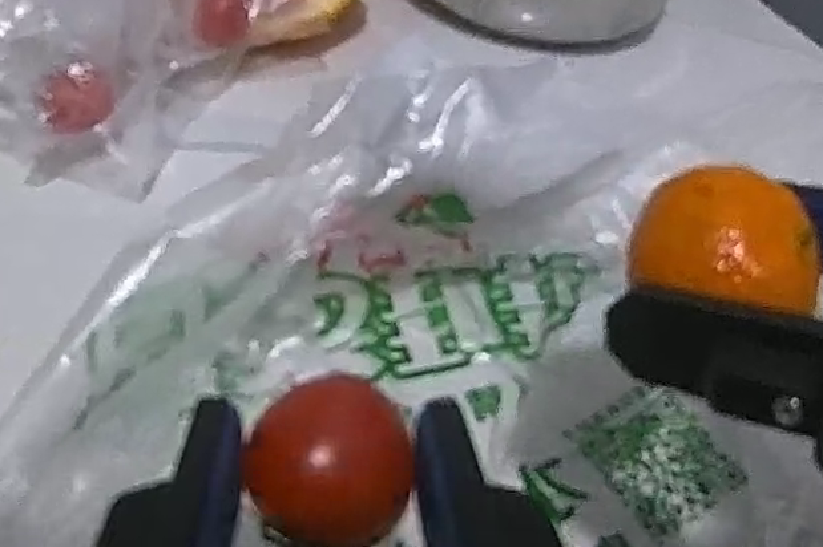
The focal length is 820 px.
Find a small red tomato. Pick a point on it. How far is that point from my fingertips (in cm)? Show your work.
Where the fingertips would meet: at (321, 437), depth ≈ 13.1 cm
Small red tomato: at (329, 460), depth ≈ 11.4 cm
Forward = object depth - fingertip depth = 11.4 - 13.1 = -1.7 cm
Right of the fingertips ≈ 0.1 cm
Down from the fingertips ≈ -0.1 cm
Straight-line distance = √(forward² + right² + down²) = √((-1.7)² + 0.1² + (-0.1)²) = 1.7 cm
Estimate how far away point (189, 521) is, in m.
0.090
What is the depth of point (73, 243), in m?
0.271
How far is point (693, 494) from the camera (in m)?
0.209
